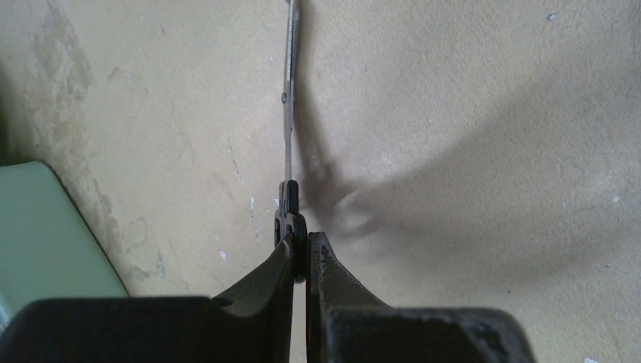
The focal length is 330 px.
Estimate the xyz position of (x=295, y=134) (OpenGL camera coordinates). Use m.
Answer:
(-0.017, 0.027, -0.179)

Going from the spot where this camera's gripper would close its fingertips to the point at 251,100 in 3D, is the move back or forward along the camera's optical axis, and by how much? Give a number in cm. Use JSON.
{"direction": "forward", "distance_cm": 4.1}

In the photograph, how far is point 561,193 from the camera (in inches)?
4.94

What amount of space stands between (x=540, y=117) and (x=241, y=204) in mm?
169

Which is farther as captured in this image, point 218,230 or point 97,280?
point 97,280

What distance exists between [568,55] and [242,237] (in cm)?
19.5

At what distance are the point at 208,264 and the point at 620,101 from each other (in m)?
0.250

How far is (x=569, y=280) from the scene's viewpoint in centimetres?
13.1

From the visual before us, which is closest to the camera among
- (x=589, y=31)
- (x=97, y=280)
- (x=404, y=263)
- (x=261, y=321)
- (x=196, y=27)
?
(x=261, y=321)

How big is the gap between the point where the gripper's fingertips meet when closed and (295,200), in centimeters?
2.5

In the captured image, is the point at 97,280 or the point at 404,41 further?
the point at 97,280

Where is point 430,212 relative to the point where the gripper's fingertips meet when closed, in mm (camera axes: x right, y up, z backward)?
(57, 12, -5)

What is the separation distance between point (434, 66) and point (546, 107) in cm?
4.5

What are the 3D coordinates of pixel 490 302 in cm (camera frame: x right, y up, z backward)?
(7.7, -5.5, -14.9)

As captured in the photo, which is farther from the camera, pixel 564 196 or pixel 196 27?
pixel 196 27

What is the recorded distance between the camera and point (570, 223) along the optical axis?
0.126m

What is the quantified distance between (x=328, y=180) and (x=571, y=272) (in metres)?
0.115

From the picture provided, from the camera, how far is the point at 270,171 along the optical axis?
0.637 feet

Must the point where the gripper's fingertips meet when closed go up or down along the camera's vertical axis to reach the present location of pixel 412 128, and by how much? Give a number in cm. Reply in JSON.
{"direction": "up", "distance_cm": 5.0}

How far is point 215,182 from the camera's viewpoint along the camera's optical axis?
220 millimetres

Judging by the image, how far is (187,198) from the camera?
0.240m

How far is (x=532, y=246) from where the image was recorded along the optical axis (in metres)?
0.135

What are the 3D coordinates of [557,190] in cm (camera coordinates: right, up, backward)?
(9.1, -0.2, -12.6)

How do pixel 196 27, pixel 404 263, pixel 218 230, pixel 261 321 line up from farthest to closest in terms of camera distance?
pixel 218 230 > pixel 196 27 > pixel 404 263 > pixel 261 321

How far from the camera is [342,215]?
0.177 meters

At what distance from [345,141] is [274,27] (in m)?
0.071

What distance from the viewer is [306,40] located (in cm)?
16.3
